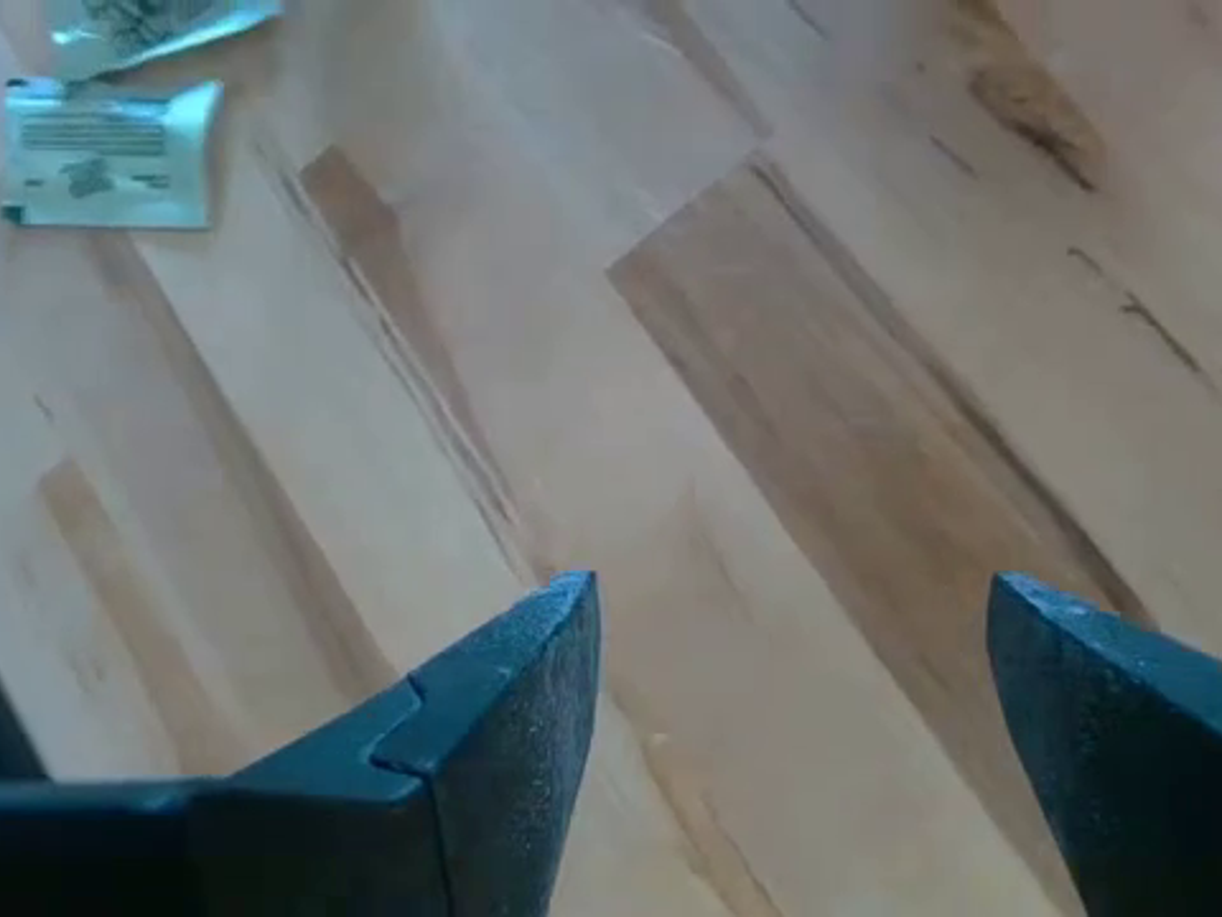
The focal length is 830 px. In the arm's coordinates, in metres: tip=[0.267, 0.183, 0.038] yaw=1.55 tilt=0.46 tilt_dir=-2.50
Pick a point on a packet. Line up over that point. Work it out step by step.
Packet: pixel (105, 141)
Going straight down, the gripper lands at: (856, 559)
Gap right in the image ≈ -0.174 m
Gap up in the image ≈ 0.092 m
Image right, in the arm's axes = (cos(yaw), sin(yaw)) = (cos(1.55), sin(1.55)) = (0.021, 1.000)
Image up, in the arm's axes = (-sin(yaw), cos(yaw)) = (-1.000, 0.021)
Move = gap right * image right + gap up * image up = -0.174 * (0.021, 1.000) + 0.092 * (-1.000, 0.021) = (-0.096, -0.172) m
Goal = tip + move = (0.267, 0.183) + (-0.096, -0.172) = (0.171, 0.011) m
Length of the move = sqrt((-0.096)^2 + (-0.172)^2) = 0.197 m
Lined up before moving (within 0.02 m)? 0.197 >= 0.02, so no
